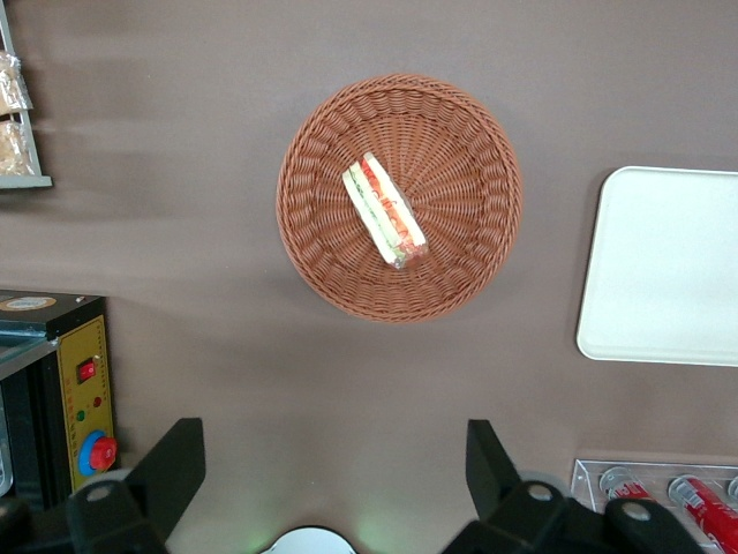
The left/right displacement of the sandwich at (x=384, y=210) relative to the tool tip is twenty-eight millimetres right.
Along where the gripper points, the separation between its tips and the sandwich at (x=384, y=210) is three hundred fifty millimetres.
